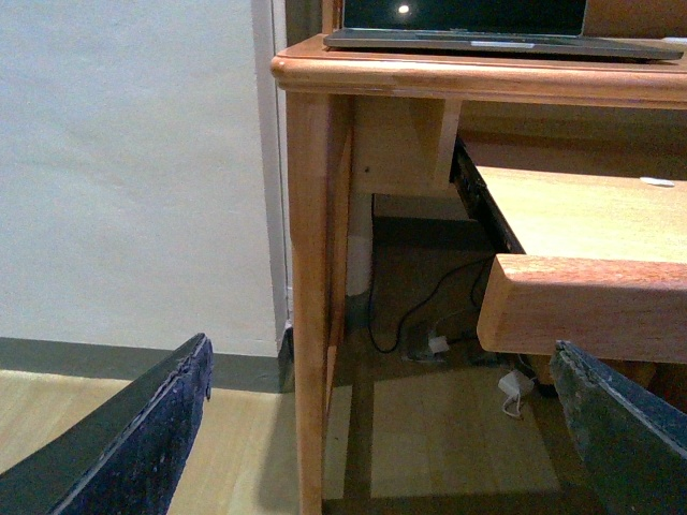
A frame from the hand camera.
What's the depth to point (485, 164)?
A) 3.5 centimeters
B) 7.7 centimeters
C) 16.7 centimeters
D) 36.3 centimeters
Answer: D)
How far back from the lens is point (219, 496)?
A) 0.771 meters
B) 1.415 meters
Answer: A)
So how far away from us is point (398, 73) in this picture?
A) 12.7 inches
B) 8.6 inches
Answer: A)
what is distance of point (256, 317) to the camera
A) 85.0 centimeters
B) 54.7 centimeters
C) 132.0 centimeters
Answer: A)
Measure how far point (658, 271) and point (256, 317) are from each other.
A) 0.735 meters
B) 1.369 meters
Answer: A)
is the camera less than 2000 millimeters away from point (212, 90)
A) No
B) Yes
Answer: B)
